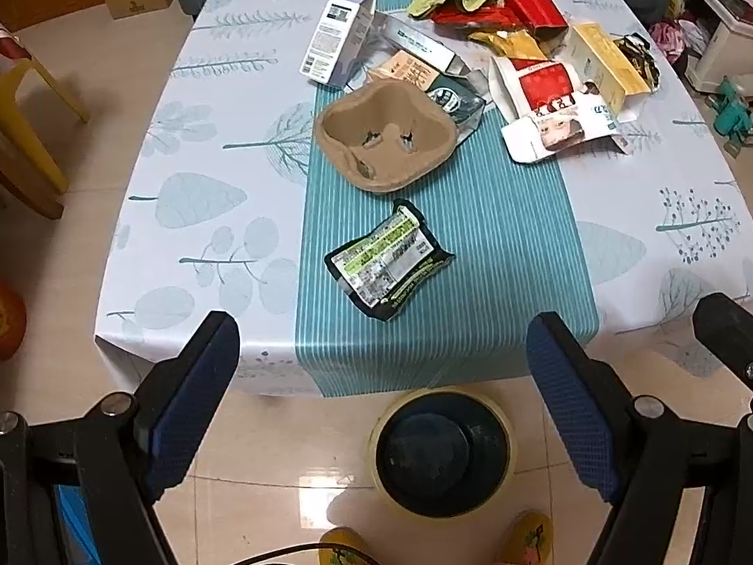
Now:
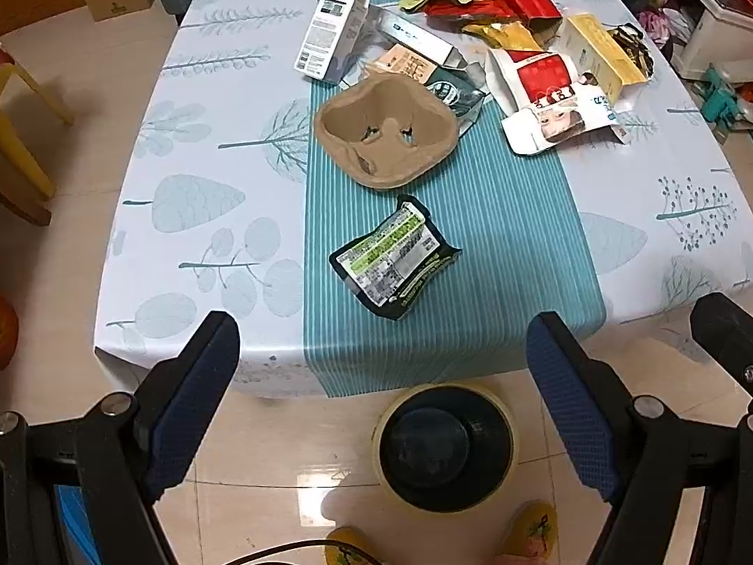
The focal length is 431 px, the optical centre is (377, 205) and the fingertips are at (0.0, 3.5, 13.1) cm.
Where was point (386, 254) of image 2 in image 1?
[379, 256]
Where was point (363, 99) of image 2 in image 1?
[364, 104]
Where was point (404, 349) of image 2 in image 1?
[394, 350]
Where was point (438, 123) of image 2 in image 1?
[437, 130]
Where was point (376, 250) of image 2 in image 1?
[369, 252]
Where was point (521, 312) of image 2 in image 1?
[513, 319]
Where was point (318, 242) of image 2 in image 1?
[314, 242]
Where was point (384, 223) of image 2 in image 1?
[379, 226]
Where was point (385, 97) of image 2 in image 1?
[386, 102]
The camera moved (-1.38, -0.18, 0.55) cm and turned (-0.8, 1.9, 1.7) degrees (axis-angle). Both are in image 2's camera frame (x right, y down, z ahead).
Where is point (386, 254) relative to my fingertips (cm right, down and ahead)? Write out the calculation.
In image 1: (379, 256)
Lens distortion: small
Corrected for the turn = (379, 256) rotated by (0.8, -1.9, -1.7) degrees = (366, 250)
Shift in x = 366 - 386 = -20 px
Pixels from centre = 366 - 377 = -11 px
Depth = (focal length · move right - pixels from centre · move ahead) / shift = (431 · (-1.38) - (-11) · 0.55) / (-20) = (-594.78 - (-6.05)) / (-20) = -588.73 / (-20) = 29.4 cm
Right of the camera = (x - centre x) · depth / focal length = (386 - 377) · 29.4 / 431 = 0.6 cm
Down from the camera = (y - centre y) · depth / focal length = (254 - 205) · 29.4 / 431 = 3.3 cm
From the fingertips = (right, down, depth) - fingertips = (0.6, 3.3, 29.4) - (0.0, 3.5, 13.1) = (0.6, -0.2, 16.3) cm
Between the fingers? no
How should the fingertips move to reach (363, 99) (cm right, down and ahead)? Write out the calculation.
In image 1: (364, 104)
Lens distortion: small
Corrected for the turn = (364, 104) rotated by (0.8, -1.9, -1.7) degrees = (347, 98)
Shift in x = 347 - 363 = -16 px
Pixels from centre = 347 - 377 = -30 px
Depth = (focal length · move right - pixels from centre · move ahead) / shift = (431 · (-1.38) - (-30) · 0.55) / (-16) = (-594.78 - (-16.5)) / (-16) = -578.28 / (-16) = 36.1 cm
Right of the camera = (x - centre x) · depth / focal length = (363 - 377) · 36.1 / 431 = -1.2 cm
Down from the camera = (y - centre y) · depth / focal length = (99 - 205) · 36.1 / 431 = -8.9 cm
From the fingertips = (right, down, depth) - fingertips = (-1.2, -8.9, 36.1) - (0.0, 3.5, 13.1) = (-1.2, -12.4, 23.0) cm
Between the fingers? no
